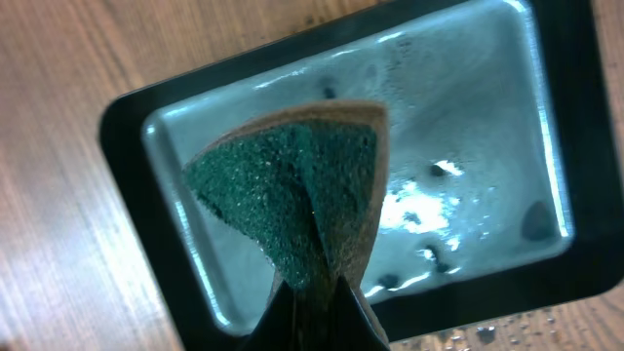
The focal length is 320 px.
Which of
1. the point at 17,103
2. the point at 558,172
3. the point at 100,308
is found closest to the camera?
the point at 558,172

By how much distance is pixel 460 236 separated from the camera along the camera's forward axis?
213 millimetres

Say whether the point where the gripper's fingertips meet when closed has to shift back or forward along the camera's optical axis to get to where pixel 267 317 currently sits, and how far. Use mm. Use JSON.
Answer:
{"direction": "back", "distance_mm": 30}

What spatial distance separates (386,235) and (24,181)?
26.8 centimetres

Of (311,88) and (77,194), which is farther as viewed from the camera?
(77,194)

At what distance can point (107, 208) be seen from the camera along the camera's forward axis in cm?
23.3

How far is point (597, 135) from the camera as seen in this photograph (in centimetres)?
16.7

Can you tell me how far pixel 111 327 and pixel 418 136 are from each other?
10.84 inches

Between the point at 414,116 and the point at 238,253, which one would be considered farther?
the point at 238,253

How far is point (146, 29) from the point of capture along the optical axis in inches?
8.28

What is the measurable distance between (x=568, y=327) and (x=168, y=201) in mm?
297

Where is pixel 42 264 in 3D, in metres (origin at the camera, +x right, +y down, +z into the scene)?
(-0.211, 0.069, 0.245)

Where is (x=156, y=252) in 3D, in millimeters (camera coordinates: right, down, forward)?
(-98, 48, 198)

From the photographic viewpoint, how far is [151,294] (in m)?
0.243

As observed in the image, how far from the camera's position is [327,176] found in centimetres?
7.6

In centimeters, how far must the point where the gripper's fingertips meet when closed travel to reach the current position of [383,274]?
14.0

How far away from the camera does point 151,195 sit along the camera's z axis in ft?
0.680

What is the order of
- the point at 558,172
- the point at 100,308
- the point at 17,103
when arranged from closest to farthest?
the point at 558,172 → the point at 17,103 → the point at 100,308

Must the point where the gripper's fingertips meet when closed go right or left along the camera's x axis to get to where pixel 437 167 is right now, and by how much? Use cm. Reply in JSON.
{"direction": "right", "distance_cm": 8.2}

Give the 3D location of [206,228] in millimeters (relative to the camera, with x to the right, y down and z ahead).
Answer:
(-76, 37, 224)

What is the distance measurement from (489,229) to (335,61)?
15.0cm

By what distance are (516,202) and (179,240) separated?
9.01 inches

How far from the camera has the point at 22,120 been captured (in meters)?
0.226

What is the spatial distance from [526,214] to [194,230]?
0.225 meters

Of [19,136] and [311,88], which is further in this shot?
[19,136]

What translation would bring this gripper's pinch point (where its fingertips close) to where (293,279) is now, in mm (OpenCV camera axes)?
(-3, -10, -23)

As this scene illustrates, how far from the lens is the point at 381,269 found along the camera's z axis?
220 mm
